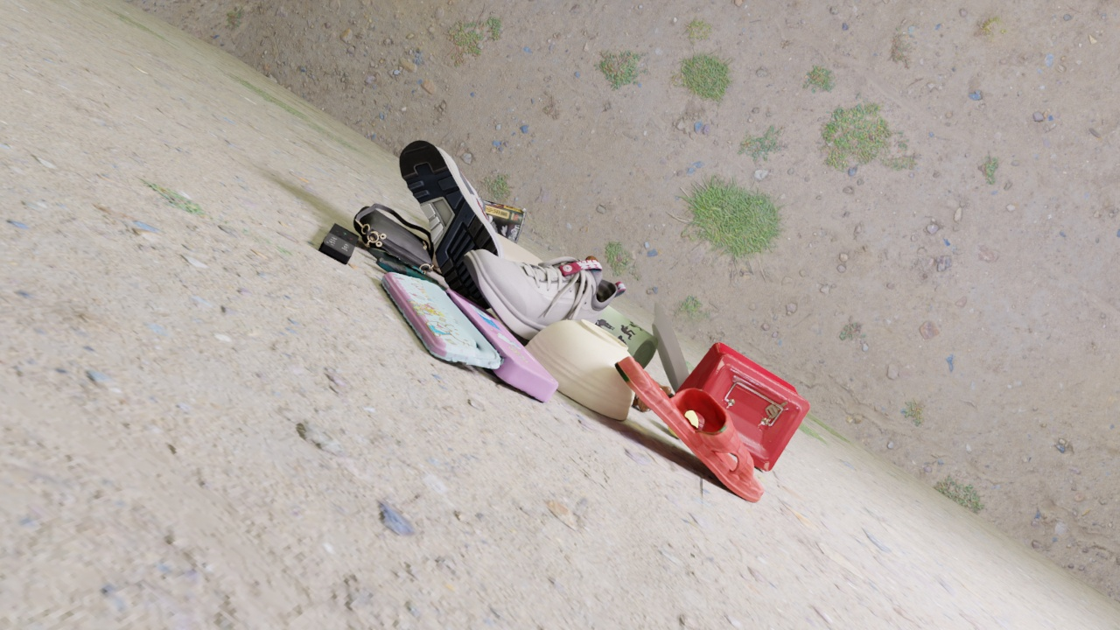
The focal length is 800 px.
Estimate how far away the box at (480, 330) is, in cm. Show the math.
Edge pixels: (381, 281), (552, 396)
Actual span across the view ≈ 21.8 cm
Span in pixels = sqrt((552 - 381)^2 + (396 - 281)^2) = 206 px
Distance from the camera = focal length * actual span / span in pixels = 800 * 21.8 / 206 = 84.7 cm
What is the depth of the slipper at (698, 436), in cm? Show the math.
Edge pixels: (626, 357), (764, 491)
Actual span across the view ≈ 22.0 cm
Span in pixels = sqrt((764 - 626)^2 + (491 - 357)^2) = 192 px
Distance from the camera = focal length * actual span / span in pixels = 800 * 22.0 / 192 = 91.7 cm
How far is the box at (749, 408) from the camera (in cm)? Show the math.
Edge pixels: (698, 363), (789, 441)
Actual span across the view ≈ 17.9 cm
Span in pixels = sqrt((789 - 698)^2 + (441 - 363)^2) = 120 px
Distance from the camera = focal length * actual span / span in pixels = 800 * 17.9 / 120 = 119.3 cm
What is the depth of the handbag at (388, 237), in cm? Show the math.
Edge pixels: (354, 216), (432, 253)
Actual span across the view ≈ 11.4 cm
Span in pixels = sqrt((432 - 354)^2 + (253 - 216)^2) = 86 px
Distance from the camera = focal length * actual span / span in pixels = 800 * 11.4 / 86 = 106.0 cm
